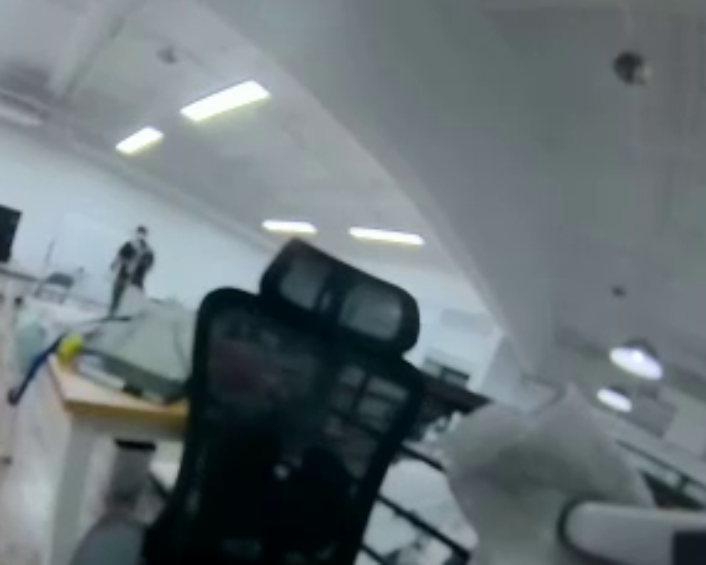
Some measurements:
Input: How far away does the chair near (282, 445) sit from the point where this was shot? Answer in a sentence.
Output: The chair near (282, 445) lies at roughly 64.5 cm from the camera.
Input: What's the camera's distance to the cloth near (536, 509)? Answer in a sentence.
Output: Seen from the camera, the cloth near (536, 509) lies at a depth of 16.2 cm.
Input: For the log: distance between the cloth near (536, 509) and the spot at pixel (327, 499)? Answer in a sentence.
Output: The spot at pixel (327, 499) lies at a distance from the cloth near (536, 509) of about 61.2 cm.
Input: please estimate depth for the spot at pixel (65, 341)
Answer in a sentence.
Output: Seen from the camera, the spot at pixel (65, 341) lies at a depth of 62.1 cm.
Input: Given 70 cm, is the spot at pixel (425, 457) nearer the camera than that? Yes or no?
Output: No.
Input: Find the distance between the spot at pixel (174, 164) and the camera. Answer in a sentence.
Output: Seen from the camera, the spot at pixel (174, 164) lies at a depth of 545.5 cm.
